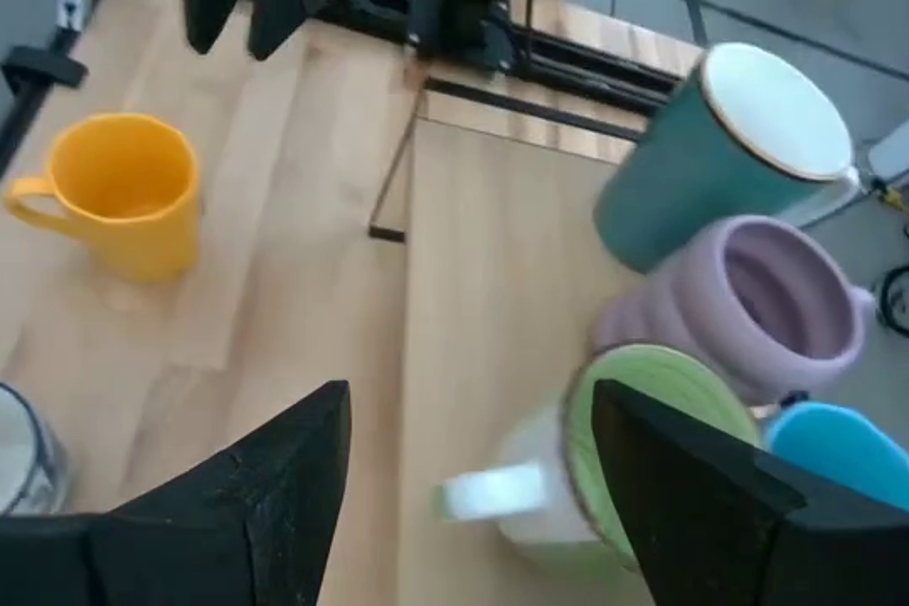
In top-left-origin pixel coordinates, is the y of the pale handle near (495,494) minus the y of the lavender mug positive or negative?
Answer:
positive
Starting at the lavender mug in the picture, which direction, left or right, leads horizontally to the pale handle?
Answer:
left
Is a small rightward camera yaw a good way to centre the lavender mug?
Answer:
yes
